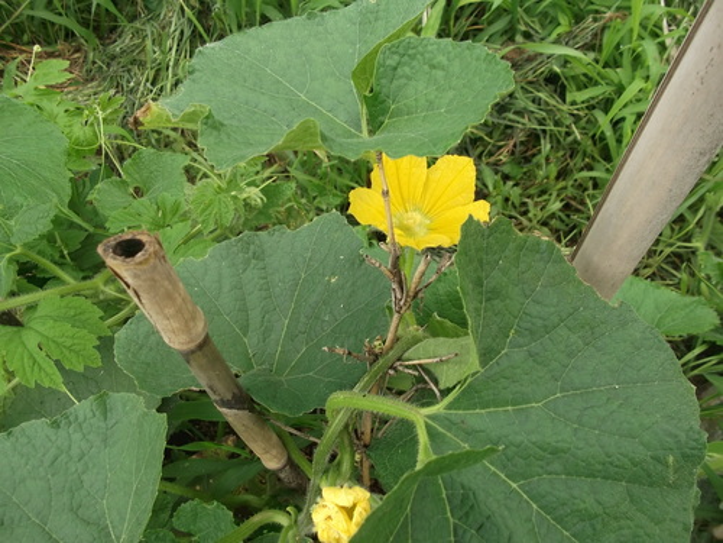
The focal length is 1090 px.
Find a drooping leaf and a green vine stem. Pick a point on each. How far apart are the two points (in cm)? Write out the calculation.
Drooping leaf: at (272, 316), depth ≈ 79.3 cm
Green vine stem: at (344, 417), depth ≈ 69.4 cm
Gap across the image ≈ 8.1 cm
Depth gap = 79.3 - 69.4 = 9.9 cm
Distance = √(gap across the image² + depth gap²) = √(8.1² + 9.9²) = 12.8 cm
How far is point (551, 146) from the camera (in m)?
1.245
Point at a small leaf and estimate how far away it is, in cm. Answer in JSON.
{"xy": [143, 191], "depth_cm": 103.0}
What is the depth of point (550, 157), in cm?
123.9
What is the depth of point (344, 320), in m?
0.794
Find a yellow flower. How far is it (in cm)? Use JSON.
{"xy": [421, 200], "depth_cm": 81.7}
